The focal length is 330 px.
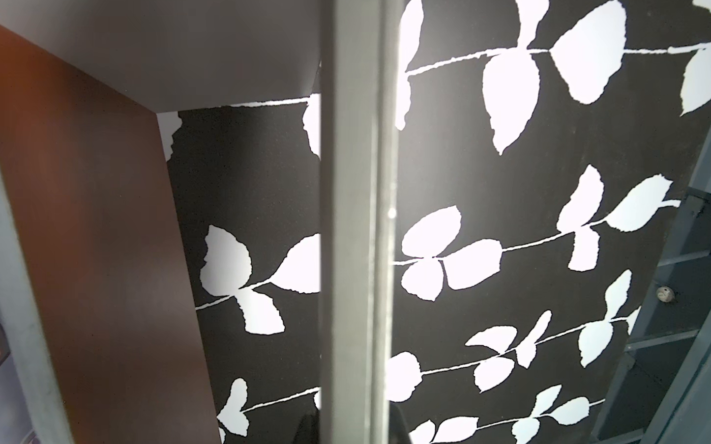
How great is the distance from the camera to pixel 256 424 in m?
0.505

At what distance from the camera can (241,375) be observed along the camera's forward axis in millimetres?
461

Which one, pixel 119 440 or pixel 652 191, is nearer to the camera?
pixel 119 440

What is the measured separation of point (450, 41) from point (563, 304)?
43.6 centimetres

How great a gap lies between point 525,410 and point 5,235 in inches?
30.94

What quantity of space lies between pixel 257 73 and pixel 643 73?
480 millimetres

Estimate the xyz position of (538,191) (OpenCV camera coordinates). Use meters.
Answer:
(0.242, -0.037, 0.458)

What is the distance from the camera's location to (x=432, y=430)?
0.609 metres

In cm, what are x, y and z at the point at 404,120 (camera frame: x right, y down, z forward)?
(5.3, -10.5, 37.8)

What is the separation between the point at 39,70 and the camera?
4.52 inches

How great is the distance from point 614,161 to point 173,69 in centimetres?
53.6

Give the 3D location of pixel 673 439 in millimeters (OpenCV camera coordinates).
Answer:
(1751, 1134, 1876)

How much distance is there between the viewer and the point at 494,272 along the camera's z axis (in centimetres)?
49.5

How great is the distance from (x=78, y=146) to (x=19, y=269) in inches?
2.27

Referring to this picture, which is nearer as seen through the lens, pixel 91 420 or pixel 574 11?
pixel 91 420

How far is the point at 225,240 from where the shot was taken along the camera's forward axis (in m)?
0.381

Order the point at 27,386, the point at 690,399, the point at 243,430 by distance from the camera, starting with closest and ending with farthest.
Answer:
the point at 27,386 → the point at 243,430 → the point at 690,399

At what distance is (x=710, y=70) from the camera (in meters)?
0.454

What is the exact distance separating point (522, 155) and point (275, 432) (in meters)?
0.533

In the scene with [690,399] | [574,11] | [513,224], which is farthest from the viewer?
[690,399]

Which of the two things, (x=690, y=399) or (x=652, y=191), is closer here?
(x=652, y=191)

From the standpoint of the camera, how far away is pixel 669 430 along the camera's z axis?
189.1cm

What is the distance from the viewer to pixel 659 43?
419 mm
